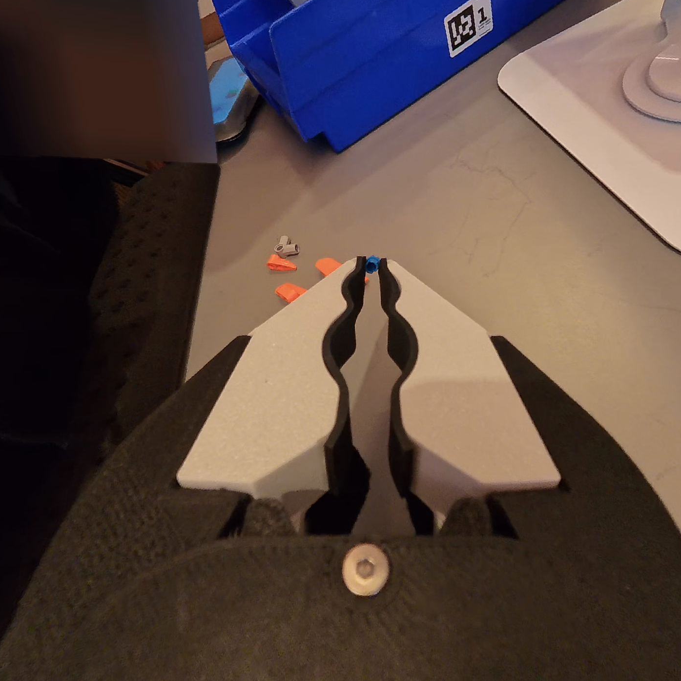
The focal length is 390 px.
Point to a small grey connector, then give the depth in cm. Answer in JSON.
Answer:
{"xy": [287, 248], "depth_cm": 26.9}

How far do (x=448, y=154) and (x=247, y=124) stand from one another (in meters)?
0.24

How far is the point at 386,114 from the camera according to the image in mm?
295

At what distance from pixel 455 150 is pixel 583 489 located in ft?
0.82

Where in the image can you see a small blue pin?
[371, 264]

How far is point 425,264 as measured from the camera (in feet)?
0.73

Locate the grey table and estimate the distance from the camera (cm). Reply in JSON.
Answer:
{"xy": [562, 337], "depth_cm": 17.1}

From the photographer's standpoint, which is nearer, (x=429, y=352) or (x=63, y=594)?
(x=63, y=594)

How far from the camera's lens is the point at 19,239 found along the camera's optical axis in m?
0.27

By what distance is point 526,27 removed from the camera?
0.28m

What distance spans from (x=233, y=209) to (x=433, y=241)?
189 mm

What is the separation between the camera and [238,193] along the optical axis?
34.3cm

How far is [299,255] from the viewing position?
0.27 metres

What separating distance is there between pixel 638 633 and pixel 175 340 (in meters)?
0.27

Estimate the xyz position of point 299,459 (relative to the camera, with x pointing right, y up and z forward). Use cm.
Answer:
(-0.7, -2.0, 7.0)

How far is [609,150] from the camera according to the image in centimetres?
19.8

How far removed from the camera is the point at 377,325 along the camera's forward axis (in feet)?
0.71

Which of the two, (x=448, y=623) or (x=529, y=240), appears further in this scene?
(x=529, y=240)

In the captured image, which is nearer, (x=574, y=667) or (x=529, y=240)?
(x=574, y=667)

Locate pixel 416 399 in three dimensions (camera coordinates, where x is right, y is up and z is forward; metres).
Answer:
(0.015, -0.011, 0.079)
